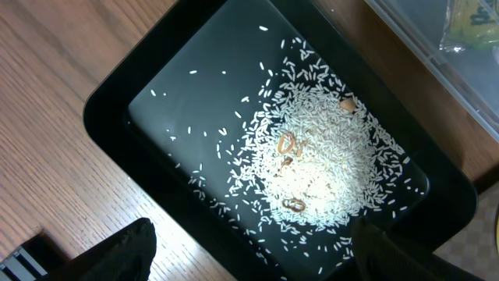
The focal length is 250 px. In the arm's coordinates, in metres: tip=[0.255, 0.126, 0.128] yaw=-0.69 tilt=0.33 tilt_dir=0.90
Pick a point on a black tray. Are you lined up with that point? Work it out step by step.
Black tray: pixel (440, 215)
Spot straight below the gripper: (251, 159)
Offset right in the picture ≈ 0.161 m
Offset up in the picture ≈ -0.042 m
Picture right, in the arm's axes = (cos(yaw), sin(yaw)) = (cos(-0.69), sin(-0.69)) = (0.771, -0.637)
Picture up, in the arm's axes = (-sin(yaw), cos(yaw)) = (0.637, 0.771)
Move = offset right × picture right + offset up × picture up = 0.161 × (0.771, -0.637) + (-0.042) × (0.637, 0.771) = (0.097, -0.135) m
New position = tip + move = (0.255, 0.126) + (0.097, -0.135) = (0.352, -0.009) m
Distance to move = √(0.097² + (-0.135)²) = 0.166 m
Lined up (within 0.02 m)? 0.166 ≥ 0.02, so no
